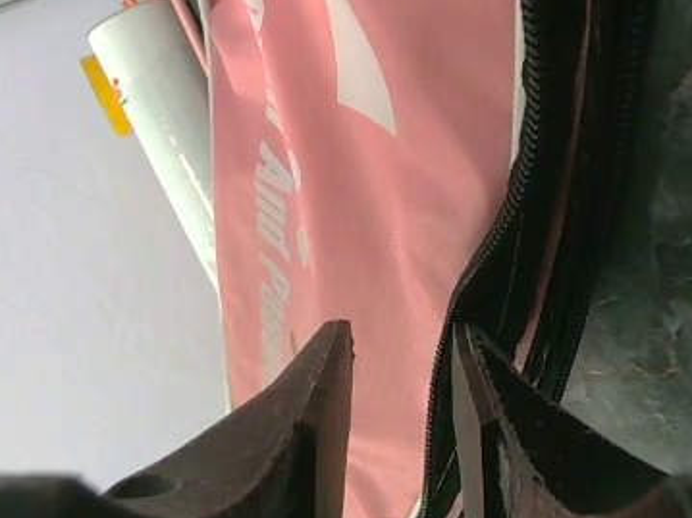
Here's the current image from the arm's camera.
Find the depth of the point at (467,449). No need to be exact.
117mm
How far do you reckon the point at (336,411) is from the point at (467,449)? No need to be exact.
21mm
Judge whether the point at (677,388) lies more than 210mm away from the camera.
no
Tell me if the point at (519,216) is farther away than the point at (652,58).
yes
